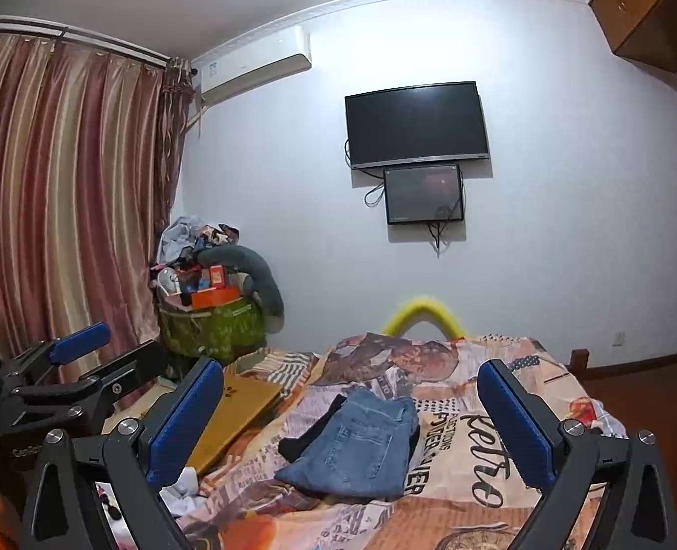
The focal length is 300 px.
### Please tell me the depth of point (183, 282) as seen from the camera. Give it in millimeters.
1773

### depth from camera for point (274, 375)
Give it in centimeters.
107.4

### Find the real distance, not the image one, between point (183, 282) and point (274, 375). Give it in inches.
42.3

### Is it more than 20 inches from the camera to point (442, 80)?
yes

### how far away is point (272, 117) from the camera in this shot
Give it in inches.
69.1

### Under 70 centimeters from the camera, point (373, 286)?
no

